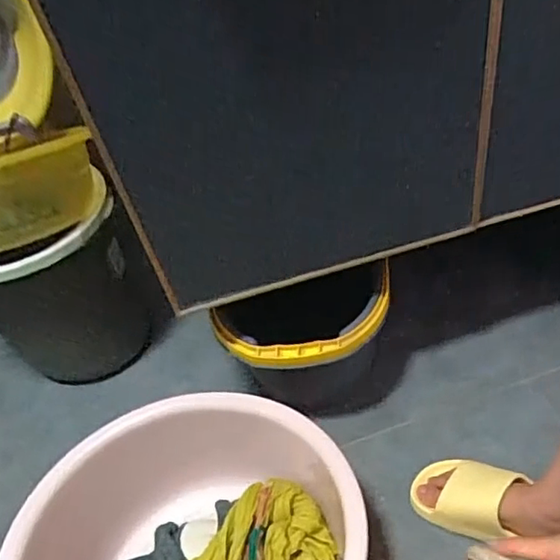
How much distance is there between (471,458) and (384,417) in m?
0.142

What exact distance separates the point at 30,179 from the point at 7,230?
0.222ft

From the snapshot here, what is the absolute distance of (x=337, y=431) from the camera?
817 mm

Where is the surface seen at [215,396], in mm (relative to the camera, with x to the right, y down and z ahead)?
(-74, 149, 719)

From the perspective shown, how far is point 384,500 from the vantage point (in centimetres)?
72.1

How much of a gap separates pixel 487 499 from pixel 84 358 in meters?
0.641

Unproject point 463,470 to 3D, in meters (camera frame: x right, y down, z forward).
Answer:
(0.245, 0.253, 0.706)

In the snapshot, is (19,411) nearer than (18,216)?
No

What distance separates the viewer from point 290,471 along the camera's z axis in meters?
0.757

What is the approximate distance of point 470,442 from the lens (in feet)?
2.535

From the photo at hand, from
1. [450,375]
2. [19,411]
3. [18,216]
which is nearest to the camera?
[18,216]

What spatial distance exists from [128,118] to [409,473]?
53.1 cm

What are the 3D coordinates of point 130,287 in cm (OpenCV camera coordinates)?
(-21.0, 2.3, 91.3)

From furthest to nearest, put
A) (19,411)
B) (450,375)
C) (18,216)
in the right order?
(19,411)
(450,375)
(18,216)

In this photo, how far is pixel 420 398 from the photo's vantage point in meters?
0.833

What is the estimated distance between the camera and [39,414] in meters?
0.939

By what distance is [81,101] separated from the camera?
0.534 m

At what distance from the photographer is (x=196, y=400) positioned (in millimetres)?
718

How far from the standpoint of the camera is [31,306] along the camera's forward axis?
90.9 centimetres

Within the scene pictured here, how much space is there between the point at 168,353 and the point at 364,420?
1.101 ft

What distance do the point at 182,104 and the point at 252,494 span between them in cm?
41.9
